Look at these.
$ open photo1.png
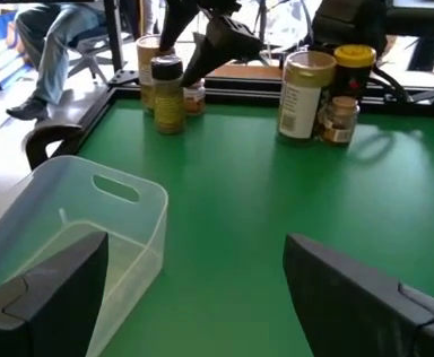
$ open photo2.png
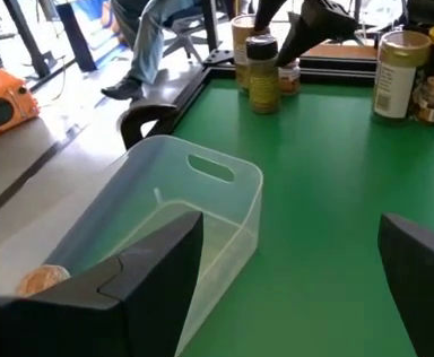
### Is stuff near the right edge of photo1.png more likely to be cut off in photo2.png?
Yes.

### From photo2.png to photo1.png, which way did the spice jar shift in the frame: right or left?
Left.

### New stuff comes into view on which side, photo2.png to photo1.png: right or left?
Right.

